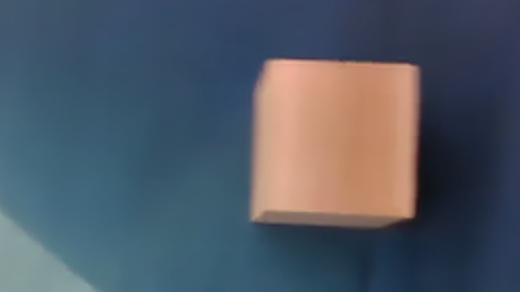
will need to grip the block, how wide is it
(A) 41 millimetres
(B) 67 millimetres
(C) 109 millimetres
B

